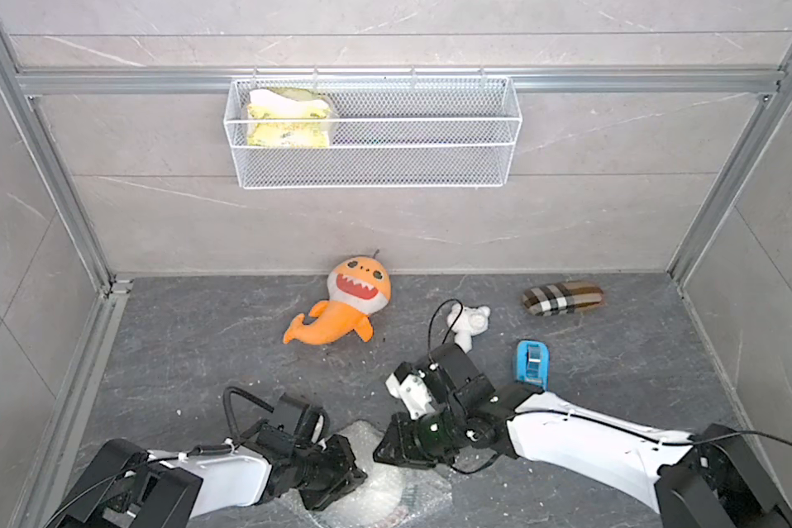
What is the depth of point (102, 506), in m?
0.495
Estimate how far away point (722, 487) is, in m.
0.537
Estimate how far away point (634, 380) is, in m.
1.075
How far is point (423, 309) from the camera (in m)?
1.180
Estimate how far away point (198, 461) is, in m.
0.577
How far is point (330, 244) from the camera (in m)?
1.213
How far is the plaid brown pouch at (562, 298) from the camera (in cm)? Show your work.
Opposite edges: (519, 298), (606, 298)
True span ≈ 16.3 cm
Apparent span = 606 − 519 = 87 px
Focal length ≈ 600 px
Depth = focal length × true span ÷ apparent span = 600 × 16.3 ÷ 87 = 112.4 cm
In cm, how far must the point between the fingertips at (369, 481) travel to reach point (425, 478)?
8.6
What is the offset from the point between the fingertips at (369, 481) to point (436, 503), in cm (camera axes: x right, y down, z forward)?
10.1, 2.7, -2.6
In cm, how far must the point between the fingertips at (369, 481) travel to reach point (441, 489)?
11.2
